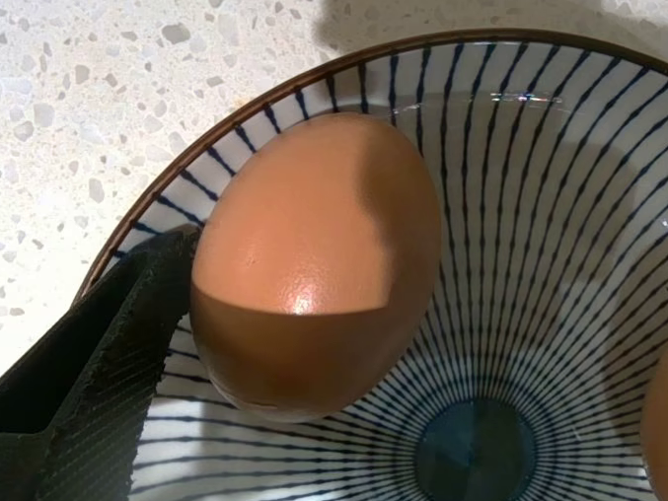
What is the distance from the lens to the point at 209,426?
5.72 inches

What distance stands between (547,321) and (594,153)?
4.1 centimetres

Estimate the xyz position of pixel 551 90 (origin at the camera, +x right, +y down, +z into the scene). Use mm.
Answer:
(49, -36, 143)

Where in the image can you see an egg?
[316, 263]

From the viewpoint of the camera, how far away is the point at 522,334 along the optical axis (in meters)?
0.152

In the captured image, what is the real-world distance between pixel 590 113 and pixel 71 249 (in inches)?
4.77

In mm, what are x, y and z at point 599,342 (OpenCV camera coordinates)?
(65, 23, 152)

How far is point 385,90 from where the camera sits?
0.141 m

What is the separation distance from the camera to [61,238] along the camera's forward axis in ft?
0.480

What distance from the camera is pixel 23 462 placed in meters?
0.071

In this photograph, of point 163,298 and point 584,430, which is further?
point 584,430

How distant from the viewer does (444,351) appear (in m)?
0.151

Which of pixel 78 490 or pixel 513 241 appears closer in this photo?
pixel 78 490

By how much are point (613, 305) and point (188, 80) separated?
112mm

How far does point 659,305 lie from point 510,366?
3.9cm

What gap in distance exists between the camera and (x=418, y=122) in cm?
14.4

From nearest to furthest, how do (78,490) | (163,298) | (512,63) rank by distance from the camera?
(78,490) → (163,298) → (512,63)

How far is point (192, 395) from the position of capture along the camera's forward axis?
14.4 cm
